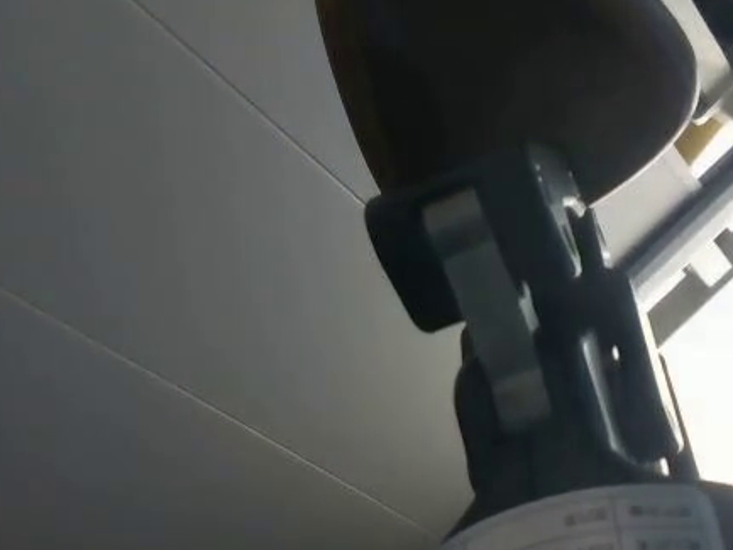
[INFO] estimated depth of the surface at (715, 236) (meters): 1.61
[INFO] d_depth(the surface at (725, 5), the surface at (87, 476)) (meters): 0.85
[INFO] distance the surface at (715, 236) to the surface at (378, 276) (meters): 0.55
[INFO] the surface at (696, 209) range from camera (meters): 1.60
